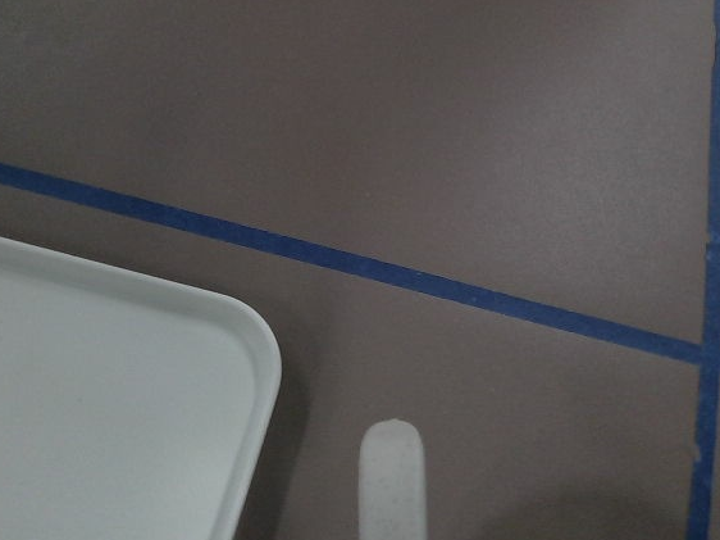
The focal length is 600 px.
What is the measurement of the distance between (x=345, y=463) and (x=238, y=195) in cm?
12.9

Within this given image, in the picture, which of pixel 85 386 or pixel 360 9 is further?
pixel 360 9

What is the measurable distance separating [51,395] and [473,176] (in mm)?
212

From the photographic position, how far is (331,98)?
29.9 cm

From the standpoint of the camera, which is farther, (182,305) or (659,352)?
(659,352)

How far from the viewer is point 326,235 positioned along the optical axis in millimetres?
275

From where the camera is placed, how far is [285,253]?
0.270m

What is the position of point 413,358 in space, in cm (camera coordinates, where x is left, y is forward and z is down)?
(-2.3, 26.1, 3.9)

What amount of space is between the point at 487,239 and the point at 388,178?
0.180 feet

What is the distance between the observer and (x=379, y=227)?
10.99 inches

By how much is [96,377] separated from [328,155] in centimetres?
14.4

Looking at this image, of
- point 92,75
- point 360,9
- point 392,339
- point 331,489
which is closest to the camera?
point 331,489

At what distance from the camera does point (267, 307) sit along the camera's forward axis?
0.857 feet

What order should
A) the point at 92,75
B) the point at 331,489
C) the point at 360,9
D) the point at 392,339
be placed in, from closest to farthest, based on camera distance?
the point at 331,489 → the point at 392,339 → the point at 92,75 → the point at 360,9

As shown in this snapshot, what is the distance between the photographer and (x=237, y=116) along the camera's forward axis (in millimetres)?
291

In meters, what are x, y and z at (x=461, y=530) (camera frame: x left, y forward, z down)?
(-0.041, 0.240, 0.106)

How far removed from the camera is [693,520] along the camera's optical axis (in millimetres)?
250

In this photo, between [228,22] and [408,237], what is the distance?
0.146 m

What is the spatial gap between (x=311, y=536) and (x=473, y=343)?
0.347 ft

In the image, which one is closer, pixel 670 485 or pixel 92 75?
pixel 670 485

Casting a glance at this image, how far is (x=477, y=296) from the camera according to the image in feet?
0.895

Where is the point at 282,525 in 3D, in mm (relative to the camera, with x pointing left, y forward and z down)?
(31, 234, 101)

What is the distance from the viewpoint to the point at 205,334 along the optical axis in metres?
0.253
